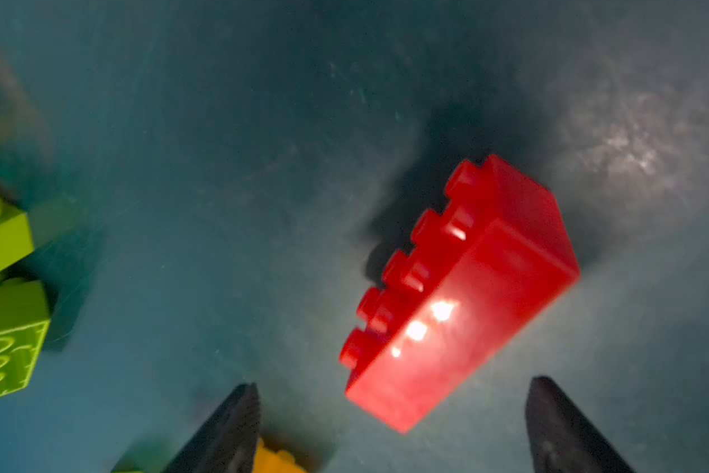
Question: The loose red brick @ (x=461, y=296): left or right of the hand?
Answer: right

